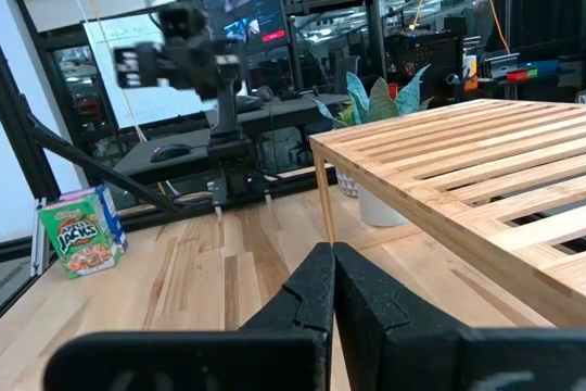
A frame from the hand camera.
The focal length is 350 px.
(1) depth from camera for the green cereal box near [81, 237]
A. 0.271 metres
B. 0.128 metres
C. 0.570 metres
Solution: C
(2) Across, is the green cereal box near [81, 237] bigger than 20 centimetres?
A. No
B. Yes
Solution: A
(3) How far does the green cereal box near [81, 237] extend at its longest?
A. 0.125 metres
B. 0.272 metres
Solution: A
